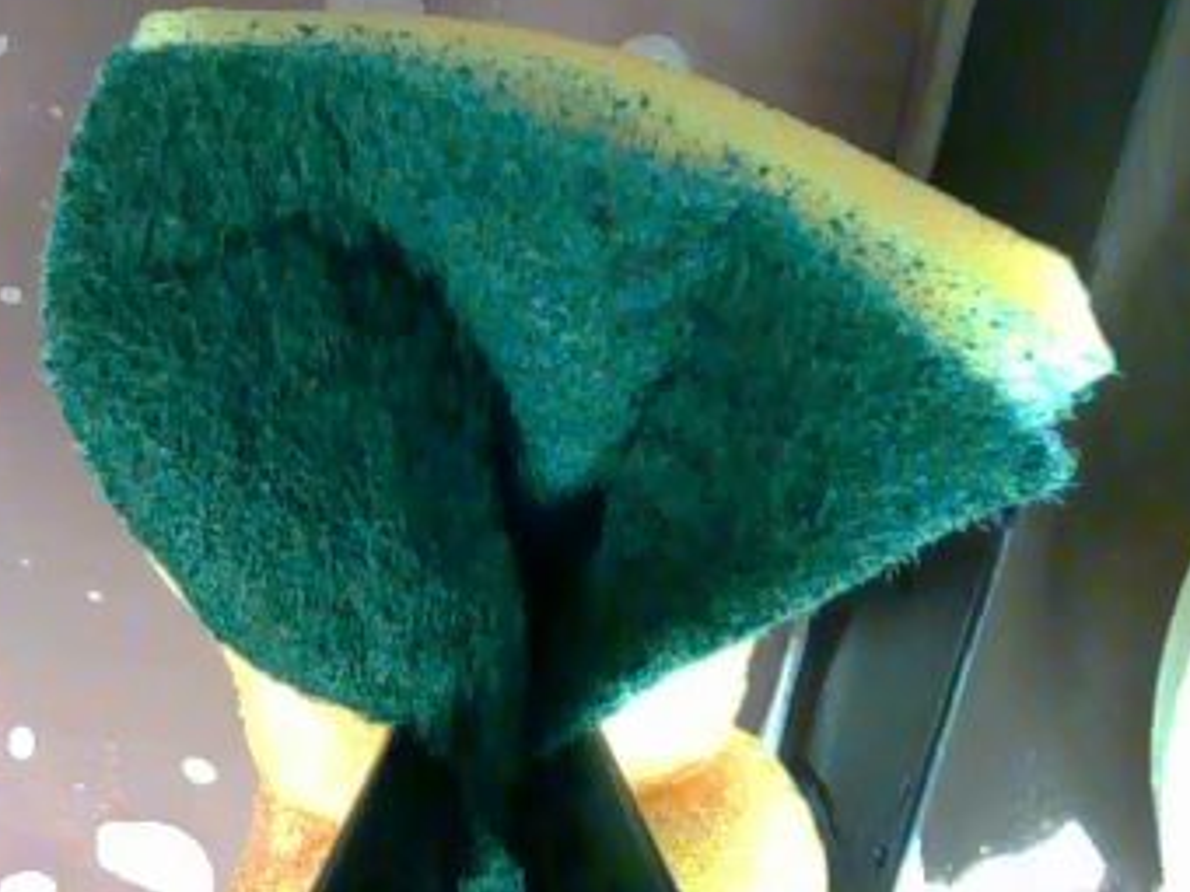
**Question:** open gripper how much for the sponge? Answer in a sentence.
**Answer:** To fit around the sponge, the fingers should spread 6.4 cm.

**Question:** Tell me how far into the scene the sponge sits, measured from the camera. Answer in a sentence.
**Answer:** The camera is separated from the sponge by 8.3 cm.

